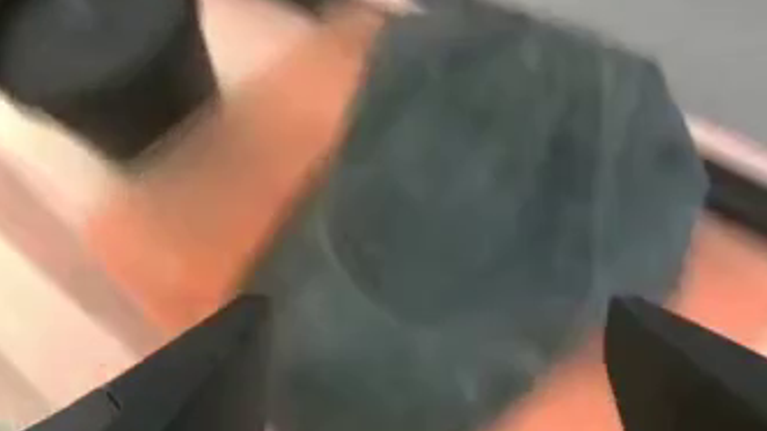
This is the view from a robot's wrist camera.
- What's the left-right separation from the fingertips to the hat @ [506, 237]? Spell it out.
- Right four centimetres
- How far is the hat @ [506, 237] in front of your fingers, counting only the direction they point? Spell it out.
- Seventeen centimetres
